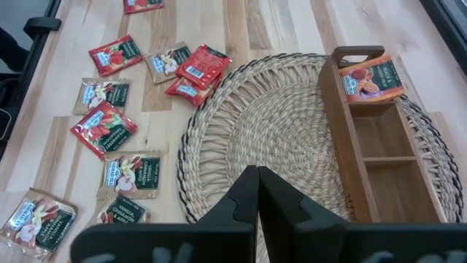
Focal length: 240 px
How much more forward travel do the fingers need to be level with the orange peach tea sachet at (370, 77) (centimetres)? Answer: 22.8 centimetres
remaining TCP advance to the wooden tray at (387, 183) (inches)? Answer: 6.4 inches
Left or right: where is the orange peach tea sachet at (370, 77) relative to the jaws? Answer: right
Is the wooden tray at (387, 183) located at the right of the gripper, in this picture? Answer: yep
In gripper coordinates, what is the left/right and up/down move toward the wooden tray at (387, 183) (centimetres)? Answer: 18.3 centimetres right, then 10.9 centimetres down
